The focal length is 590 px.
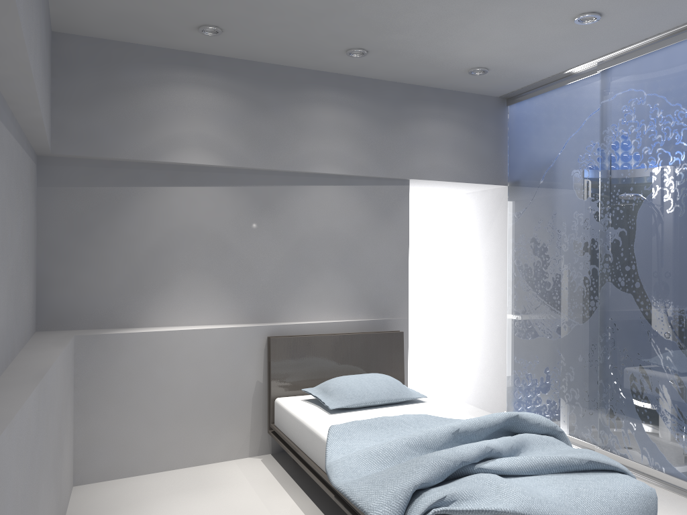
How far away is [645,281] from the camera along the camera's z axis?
376 cm

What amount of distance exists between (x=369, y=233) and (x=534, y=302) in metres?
1.44

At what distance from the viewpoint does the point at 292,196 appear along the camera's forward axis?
4357 mm

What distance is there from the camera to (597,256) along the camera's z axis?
416 centimetres

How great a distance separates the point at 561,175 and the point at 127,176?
312 cm

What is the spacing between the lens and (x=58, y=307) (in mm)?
3760

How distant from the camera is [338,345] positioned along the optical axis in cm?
426

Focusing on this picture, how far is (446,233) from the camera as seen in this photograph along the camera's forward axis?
5.99 meters

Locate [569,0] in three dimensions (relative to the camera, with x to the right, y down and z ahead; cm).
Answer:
(120, -137, 316)

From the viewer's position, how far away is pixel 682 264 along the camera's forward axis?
3526 millimetres

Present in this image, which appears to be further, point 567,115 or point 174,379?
point 567,115

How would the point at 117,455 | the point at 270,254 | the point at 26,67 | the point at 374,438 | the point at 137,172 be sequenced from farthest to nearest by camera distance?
1. the point at 270,254
2. the point at 137,172
3. the point at 117,455
4. the point at 374,438
5. the point at 26,67

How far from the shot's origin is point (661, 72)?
3.67 metres

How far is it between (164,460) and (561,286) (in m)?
3.06

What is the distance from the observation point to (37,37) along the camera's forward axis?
2.33m

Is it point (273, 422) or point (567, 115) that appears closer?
point (273, 422)

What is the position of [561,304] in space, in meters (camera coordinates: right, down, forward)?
(1.64, 0.35, 4.47)

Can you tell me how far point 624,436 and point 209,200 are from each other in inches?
126

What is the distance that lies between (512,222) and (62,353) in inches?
141

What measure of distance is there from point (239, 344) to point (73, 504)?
134cm

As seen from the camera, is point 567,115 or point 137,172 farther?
point 567,115

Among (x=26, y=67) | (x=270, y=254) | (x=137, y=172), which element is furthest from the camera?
(x=270, y=254)

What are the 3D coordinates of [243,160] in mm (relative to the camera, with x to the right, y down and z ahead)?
(-698, -674, 4138)
